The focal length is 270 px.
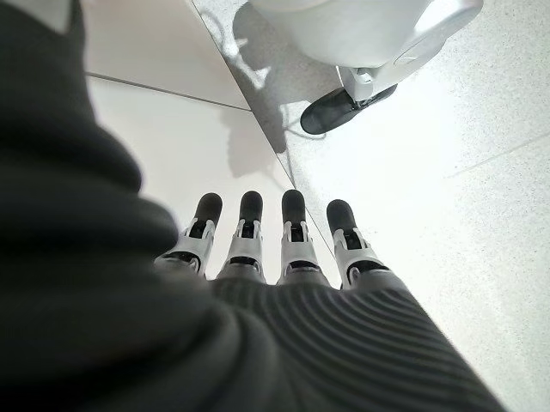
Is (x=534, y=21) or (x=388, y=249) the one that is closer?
(x=534, y=21)

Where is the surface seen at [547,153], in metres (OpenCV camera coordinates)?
(0.523, -0.066, 0.497)

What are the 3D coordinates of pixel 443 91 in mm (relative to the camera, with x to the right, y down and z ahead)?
(354, -187, 525)

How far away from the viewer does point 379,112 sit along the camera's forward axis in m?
0.568

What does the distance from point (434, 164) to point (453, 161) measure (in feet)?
0.104

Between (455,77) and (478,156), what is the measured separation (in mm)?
157

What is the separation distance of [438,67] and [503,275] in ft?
1.472

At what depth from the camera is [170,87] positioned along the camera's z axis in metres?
0.290

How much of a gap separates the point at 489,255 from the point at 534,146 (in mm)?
229

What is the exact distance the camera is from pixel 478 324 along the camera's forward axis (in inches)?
24.67

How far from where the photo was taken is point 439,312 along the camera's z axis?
0.642 m

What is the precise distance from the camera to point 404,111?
1.816 feet

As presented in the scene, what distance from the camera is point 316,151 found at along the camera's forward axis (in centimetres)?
62.5

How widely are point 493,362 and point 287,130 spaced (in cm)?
72.3

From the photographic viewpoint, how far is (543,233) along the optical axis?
21.02 inches

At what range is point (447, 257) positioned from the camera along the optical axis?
0.604 m

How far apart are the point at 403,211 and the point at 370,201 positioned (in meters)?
0.069

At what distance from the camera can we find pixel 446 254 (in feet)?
1.976

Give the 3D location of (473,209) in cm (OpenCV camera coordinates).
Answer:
(43.9, 3.9, 56.1)
